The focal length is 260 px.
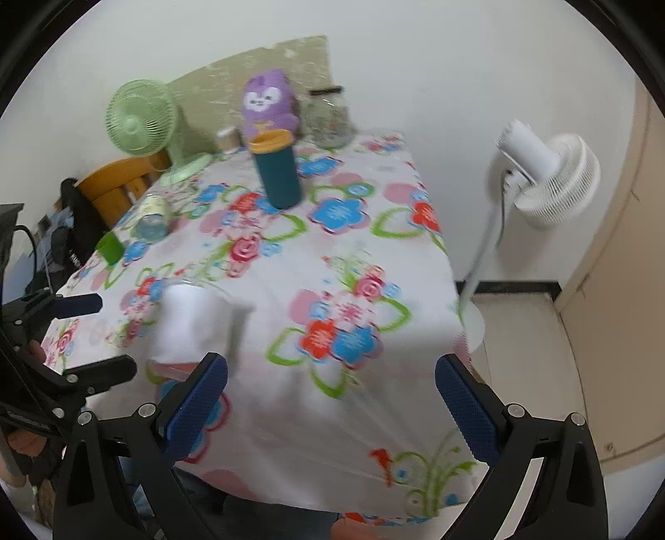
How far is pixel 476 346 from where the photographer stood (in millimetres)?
904

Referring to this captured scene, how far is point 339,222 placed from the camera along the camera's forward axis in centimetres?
31.8

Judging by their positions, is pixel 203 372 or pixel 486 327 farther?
pixel 486 327

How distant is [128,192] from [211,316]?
996mm

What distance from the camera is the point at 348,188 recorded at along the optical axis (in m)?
0.375

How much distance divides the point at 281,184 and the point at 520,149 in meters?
0.518

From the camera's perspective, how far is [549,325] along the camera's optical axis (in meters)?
0.893

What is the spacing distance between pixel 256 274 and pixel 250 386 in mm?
128

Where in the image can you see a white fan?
(549,179)

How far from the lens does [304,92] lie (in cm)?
51.6

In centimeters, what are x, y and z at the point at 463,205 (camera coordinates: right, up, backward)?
(42.3, 24.8, -71.5)

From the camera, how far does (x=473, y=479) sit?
0.393ft

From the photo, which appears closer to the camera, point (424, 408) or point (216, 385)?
point (216, 385)

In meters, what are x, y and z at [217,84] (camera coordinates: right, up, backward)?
(-0.308, 0.542, -0.489)

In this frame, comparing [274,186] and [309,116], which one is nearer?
[274,186]

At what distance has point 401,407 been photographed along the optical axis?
0.550 ft

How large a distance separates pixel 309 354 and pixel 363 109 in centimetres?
61.4

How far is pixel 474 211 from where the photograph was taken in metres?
0.723
